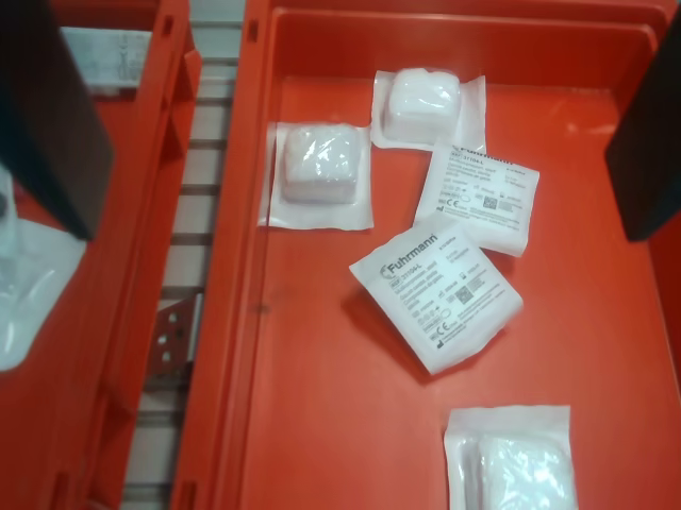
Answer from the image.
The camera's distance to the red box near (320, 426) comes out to 14.8 inches.
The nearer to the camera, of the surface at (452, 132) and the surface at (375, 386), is the surface at (375, 386).
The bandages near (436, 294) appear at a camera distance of 15.1 inches.
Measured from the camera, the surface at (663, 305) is 16.4 inches away.
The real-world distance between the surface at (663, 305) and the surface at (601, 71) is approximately 7.3 inches.
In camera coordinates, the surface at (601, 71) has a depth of 19.4 inches.
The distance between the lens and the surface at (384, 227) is 17.4 inches.
